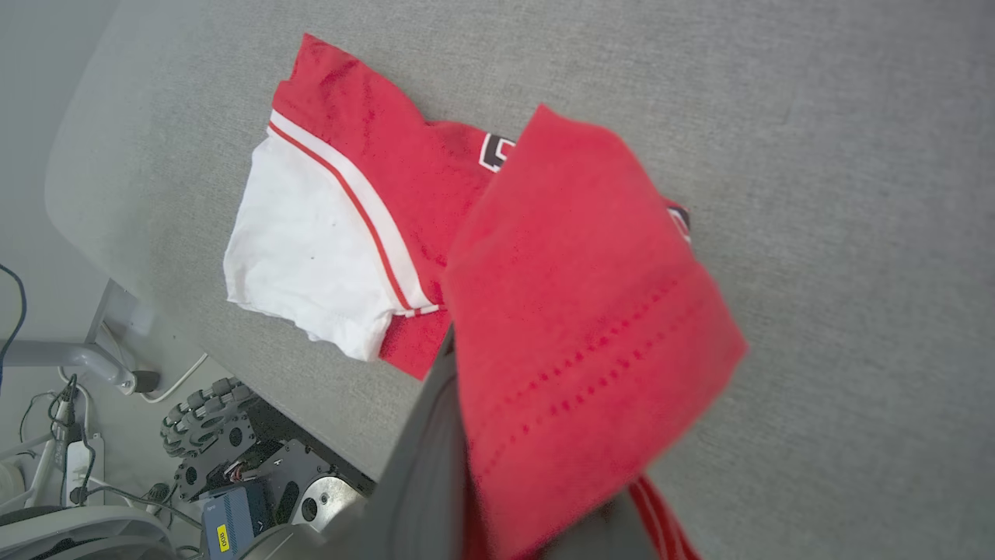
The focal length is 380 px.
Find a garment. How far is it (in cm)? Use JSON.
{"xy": [368, 181], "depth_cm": 21.6}
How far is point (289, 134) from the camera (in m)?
0.231
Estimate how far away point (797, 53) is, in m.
0.175
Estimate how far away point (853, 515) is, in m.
0.145
